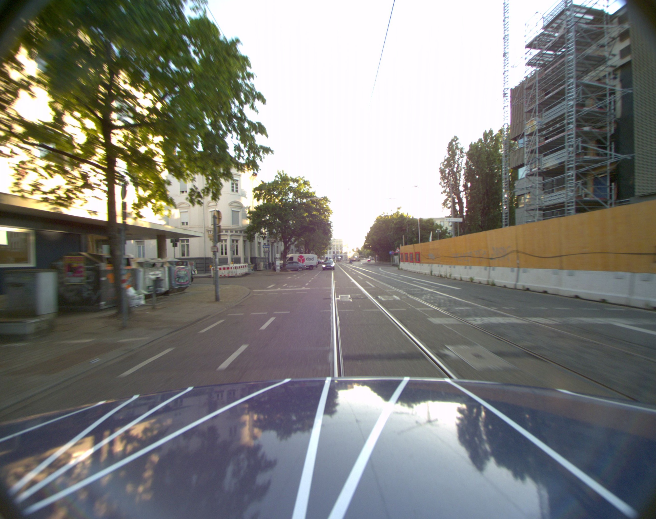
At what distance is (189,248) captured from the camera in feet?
96.5

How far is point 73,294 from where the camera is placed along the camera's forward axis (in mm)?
6900

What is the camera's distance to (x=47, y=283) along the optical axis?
5121mm

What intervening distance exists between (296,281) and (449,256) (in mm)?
11596

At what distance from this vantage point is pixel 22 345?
14.8ft

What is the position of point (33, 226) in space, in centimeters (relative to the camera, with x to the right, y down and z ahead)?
(-1042, -125, 810)

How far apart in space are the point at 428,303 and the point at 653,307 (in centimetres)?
562

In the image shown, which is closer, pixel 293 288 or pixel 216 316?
pixel 216 316

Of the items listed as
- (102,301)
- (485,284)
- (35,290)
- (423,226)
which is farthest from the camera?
(423,226)

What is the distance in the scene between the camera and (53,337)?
205 inches

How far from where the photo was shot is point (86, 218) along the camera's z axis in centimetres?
840

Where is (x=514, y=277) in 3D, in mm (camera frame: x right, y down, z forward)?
(8867, 728, 11006)

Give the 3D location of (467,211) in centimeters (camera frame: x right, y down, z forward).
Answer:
(2400, -878, 4015)

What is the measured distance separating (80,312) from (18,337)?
2.72m

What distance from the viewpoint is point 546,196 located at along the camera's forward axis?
724 inches

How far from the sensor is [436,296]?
9757 mm

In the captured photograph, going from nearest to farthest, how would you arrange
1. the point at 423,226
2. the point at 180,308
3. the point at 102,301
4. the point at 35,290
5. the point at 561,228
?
the point at 35,290 → the point at 102,301 → the point at 180,308 → the point at 561,228 → the point at 423,226

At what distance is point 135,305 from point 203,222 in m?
22.4

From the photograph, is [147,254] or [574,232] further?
[147,254]

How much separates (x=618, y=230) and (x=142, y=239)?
23175mm

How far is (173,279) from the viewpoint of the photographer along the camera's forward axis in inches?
392

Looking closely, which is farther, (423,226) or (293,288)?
(423,226)

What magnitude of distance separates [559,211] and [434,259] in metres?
12.1
